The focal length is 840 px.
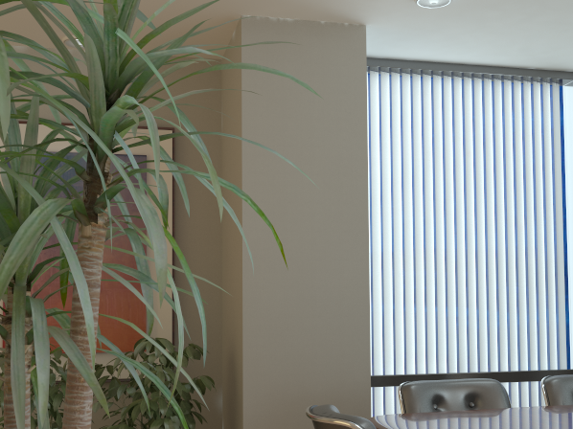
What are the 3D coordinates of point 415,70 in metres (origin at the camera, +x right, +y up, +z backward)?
(0.94, 1.05, -6.17)

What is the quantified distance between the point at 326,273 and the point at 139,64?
4.03m

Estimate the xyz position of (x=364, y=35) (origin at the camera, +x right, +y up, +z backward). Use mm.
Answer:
(496, 1126, -5381)

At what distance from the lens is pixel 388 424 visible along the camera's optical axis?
356 cm

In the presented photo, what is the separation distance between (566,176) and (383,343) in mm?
1963

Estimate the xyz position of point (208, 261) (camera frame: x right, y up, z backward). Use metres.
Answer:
(-0.55, -0.33, -5.95)

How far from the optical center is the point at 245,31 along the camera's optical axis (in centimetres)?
523

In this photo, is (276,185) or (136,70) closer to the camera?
(136,70)

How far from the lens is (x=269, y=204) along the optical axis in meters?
5.14

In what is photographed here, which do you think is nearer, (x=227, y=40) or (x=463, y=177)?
(x=227, y=40)

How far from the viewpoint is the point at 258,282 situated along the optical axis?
16.6 ft

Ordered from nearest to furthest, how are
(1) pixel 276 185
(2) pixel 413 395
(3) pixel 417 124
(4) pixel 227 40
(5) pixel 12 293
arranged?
(5) pixel 12 293 → (2) pixel 413 395 → (1) pixel 276 185 → (4) pixel 227 40 → (3) pixel 417 124

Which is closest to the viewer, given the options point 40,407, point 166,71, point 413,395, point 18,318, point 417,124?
point 40,407

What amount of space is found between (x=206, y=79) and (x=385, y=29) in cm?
138

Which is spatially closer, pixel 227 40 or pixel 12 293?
pixel 12 293

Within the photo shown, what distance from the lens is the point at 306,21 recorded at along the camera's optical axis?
17.4 feet

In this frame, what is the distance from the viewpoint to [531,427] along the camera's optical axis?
11.1ft

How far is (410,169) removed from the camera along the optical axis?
6.17m

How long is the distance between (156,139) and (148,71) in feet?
0.76

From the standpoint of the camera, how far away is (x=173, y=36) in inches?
223

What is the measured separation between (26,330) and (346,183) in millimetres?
4030

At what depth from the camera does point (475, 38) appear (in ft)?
18.5

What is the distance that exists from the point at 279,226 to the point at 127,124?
393cm
